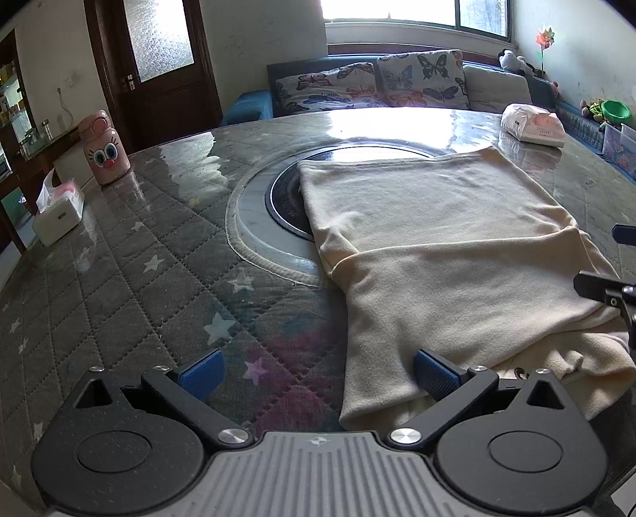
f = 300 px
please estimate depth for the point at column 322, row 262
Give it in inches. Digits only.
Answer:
9.0
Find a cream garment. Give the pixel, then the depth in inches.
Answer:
column 445, row 255, 7.7 inches
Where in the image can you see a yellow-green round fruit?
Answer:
Yellow-green round fruit not visible.
